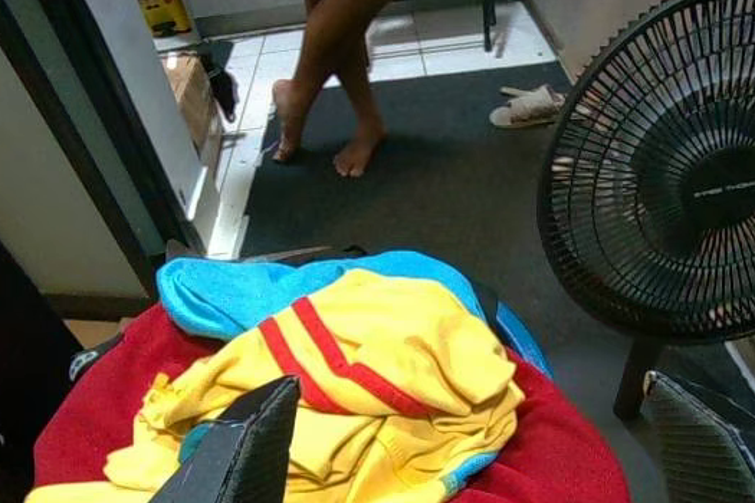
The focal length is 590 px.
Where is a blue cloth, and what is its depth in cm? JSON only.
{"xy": [217, 299], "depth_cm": 37.3}
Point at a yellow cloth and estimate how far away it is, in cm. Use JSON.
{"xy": [410, 391], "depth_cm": 31.3}
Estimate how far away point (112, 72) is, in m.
0.94
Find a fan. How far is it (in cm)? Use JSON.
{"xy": [695, 213], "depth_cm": 53.6}
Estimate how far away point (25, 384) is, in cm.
38.0
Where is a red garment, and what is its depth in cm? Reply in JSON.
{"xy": [94, 421], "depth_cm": 35.5}
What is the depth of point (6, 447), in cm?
35.2
